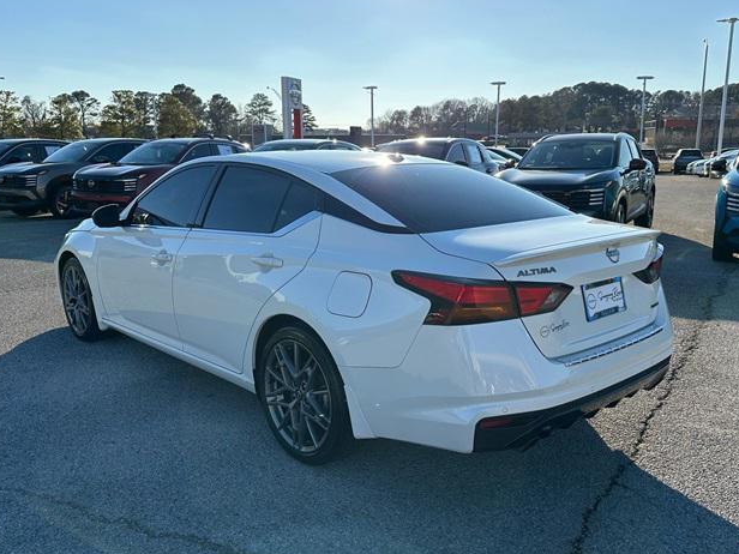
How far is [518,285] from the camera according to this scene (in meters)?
2.69

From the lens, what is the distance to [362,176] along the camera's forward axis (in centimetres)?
359

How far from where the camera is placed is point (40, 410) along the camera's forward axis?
4117 millimetres

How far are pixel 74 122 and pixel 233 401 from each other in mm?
51484

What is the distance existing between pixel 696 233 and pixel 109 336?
407 inches

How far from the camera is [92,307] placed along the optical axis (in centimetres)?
530

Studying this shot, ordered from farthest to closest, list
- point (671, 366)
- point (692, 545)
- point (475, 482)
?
point (671, 366) > point (475, 482) > point (692, 545)

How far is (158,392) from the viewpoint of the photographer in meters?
4.39

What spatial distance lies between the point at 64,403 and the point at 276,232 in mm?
1968

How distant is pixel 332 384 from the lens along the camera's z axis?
310 cm

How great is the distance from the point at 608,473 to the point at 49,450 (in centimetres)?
303

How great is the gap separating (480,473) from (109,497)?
184cm

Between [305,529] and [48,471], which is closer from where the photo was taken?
[305,529]

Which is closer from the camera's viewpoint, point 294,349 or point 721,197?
point 294,349

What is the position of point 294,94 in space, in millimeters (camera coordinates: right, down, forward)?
(-2886, -7048, 24756)

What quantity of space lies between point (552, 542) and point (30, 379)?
3782 millimetres

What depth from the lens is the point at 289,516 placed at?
2.94 m

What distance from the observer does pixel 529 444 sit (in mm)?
2772

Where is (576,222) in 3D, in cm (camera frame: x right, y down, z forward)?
(115, -30, 356)

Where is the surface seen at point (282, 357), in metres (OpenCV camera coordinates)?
(-0.46, 0.43, 3.42)

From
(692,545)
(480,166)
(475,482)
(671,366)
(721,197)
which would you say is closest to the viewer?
(692,545)

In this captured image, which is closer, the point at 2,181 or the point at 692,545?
the point at 692,545

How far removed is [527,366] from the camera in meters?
2.68
